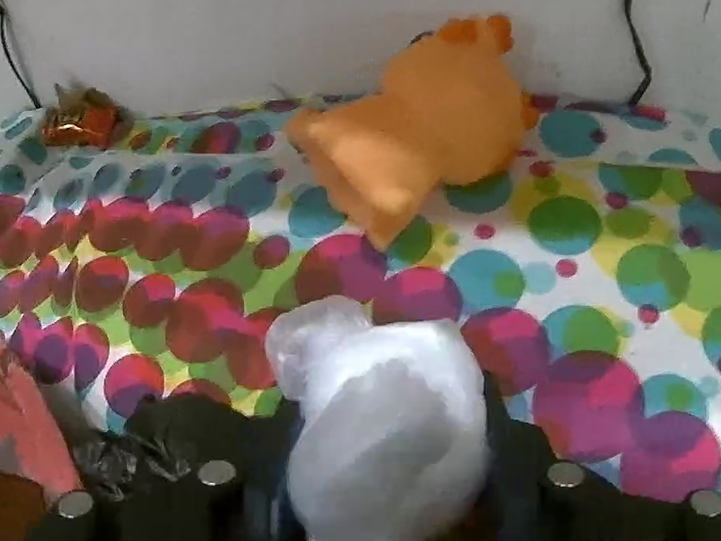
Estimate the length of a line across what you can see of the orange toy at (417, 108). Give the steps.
True size: about 4.6 cm
Edges: (389, 63), (465, 183)
Size in pixels = sqrt((465 - 389)^2 + (183 - 63)^2) = 142 px
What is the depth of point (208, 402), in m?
0.11
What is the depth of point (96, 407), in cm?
15.0
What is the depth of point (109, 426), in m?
0.14
